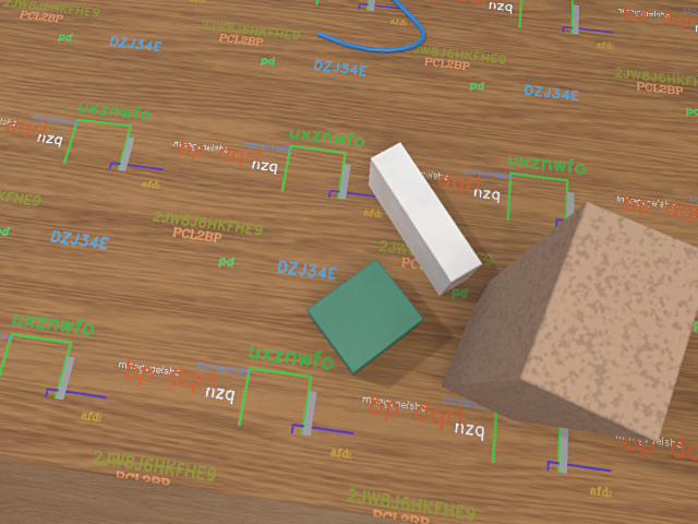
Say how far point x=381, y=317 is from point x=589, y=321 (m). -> 0.153
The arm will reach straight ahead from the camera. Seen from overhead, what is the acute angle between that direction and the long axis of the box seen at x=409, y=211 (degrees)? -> 29
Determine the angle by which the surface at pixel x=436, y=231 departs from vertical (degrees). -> 90
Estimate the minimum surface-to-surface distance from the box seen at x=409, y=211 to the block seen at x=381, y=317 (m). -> 0.029
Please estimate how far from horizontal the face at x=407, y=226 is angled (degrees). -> 90
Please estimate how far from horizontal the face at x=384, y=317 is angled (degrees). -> 0
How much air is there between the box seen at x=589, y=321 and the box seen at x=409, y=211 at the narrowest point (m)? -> 0.013
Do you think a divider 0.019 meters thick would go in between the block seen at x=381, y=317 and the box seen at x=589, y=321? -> Yes
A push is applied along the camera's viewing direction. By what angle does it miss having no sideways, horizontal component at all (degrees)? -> 15
